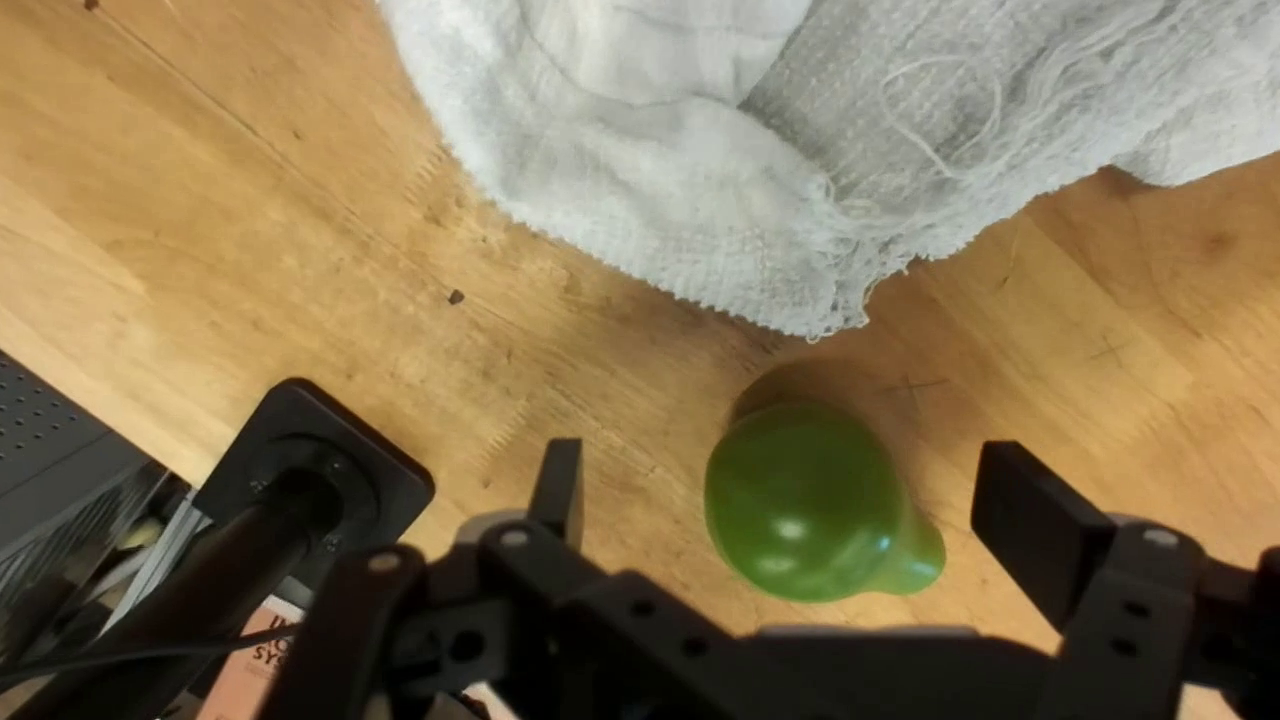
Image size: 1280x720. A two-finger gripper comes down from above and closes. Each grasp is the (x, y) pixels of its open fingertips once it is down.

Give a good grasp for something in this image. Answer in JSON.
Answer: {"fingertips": [[705, 565], [944, 465]]}

